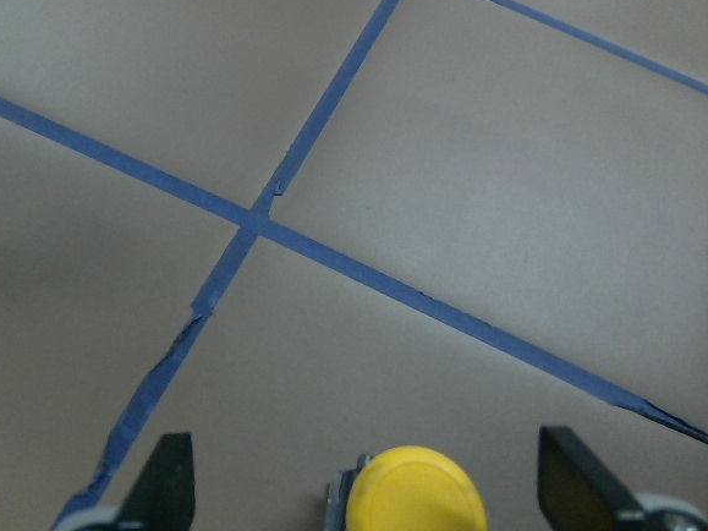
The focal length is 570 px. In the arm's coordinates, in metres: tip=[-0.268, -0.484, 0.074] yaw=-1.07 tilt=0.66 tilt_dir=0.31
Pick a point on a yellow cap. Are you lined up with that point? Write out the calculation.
Yellow cap: pixel (417, 497)
Where the gripper would land if it went straight down: (325, 486)
Offset right in the image ≈ 0.013 m
Offset up in the image ≈ -0.014 m
Image right, in the arm's axes = (cos(yaw), sin(yaw)) = (cos(-1.07), sin(-1.07)) = (0.480, -0.877)
Image up, in the arm's axes = (-sin(yaw), cos(yaw)) = (0.877, 0.480)
Move = offset right * image right + offset up * image up = 0.013 * (0.480, -0.877) + (-0.014) * (0.877, 0.480) = (-0.006, -0.018) m
Target = tip + move = (-0.268, -0.484) + (-0.006, -0.018) = (-0.274, -0.502) m
Length of the move = sqrt((-0.006)^2 + (-0.018)^2) = 0.019 m
Lined up (within 0.02 m)? 0.019 < 0.02, so yes
